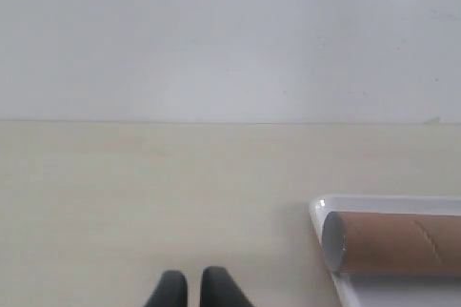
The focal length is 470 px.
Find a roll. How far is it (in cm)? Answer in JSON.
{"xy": [414, 244], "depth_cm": 37.5}
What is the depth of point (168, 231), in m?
0.460
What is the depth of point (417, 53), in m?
0.633
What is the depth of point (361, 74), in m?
0.648
